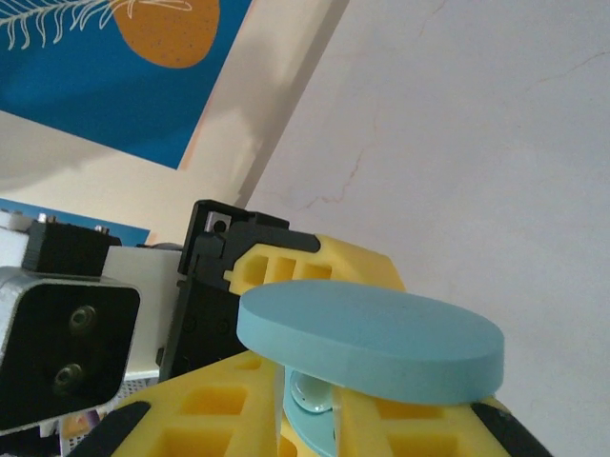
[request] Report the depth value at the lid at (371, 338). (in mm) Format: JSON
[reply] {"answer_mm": 68}
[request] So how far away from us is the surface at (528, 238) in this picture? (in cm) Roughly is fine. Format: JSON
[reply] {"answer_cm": 36}
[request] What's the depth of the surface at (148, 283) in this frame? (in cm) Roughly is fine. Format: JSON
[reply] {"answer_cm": 15}
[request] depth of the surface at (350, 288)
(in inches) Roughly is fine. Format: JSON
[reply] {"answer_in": 4}
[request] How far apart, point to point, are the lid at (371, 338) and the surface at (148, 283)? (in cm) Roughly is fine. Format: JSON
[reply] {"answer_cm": 12}
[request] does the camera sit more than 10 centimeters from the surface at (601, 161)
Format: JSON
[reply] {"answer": true}
